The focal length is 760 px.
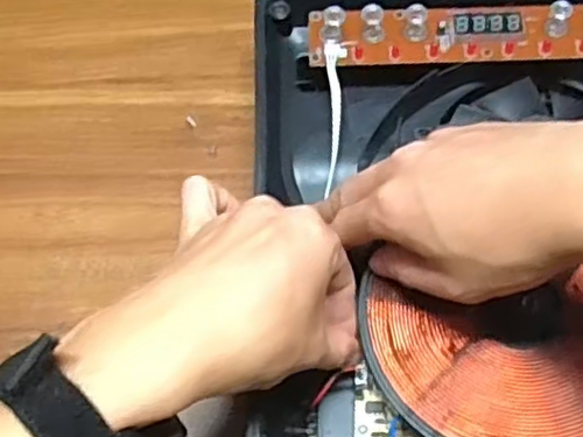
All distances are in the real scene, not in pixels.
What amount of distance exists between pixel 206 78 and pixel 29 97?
11.7 centimetres

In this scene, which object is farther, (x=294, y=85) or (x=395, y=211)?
(x=294, y=85)

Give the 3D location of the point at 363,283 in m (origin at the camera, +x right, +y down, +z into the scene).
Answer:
(0.036, 0.033, 0.379)

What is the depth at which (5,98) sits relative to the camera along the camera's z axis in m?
0.525

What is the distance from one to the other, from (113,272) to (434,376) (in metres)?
0.206

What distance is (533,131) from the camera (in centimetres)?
29.7

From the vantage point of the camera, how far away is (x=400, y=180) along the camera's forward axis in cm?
32.6

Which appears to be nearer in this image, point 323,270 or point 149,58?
point 323,270

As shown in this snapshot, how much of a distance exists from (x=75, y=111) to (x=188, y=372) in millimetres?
295

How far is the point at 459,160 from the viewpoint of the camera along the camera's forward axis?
0.312m

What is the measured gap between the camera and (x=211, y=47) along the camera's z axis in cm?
53.1

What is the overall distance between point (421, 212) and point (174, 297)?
10.8cm

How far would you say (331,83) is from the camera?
446 mm

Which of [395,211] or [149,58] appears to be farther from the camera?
[149,58]

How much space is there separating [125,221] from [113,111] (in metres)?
0.084

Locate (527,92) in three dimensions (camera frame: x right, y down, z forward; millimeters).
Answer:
(144, -76, 460)

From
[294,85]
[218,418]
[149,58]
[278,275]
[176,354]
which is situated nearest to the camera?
[176,354]

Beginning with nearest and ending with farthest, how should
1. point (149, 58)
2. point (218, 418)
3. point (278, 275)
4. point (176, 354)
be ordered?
point (176, 354) < point (278, 275) < point (218, 418) < point (149, 58)

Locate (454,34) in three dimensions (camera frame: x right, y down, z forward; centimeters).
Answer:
(9.7, -10.8, 45.4)

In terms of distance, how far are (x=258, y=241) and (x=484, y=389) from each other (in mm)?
134

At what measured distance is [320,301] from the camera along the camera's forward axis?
0.319 m

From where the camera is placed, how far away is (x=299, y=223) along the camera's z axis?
324mm

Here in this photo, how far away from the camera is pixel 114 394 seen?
25.5 centimetres
